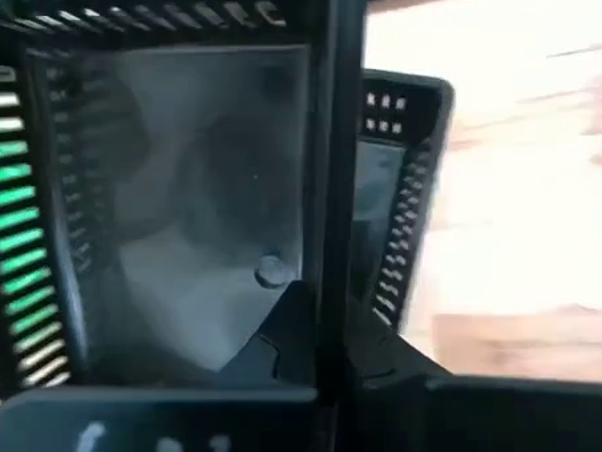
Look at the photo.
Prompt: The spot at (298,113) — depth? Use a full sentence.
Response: The depth of the spot at (298,113) is 17.6 centimetres.

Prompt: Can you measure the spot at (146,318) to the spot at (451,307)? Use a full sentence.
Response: In the real scene, the spot at (146,318) and the spot at (451,307) are separated by 16.4 centimetres, point to point.

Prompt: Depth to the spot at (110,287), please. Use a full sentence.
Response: The scene depth at the spot at (110,287) is 20.1 centimetres.

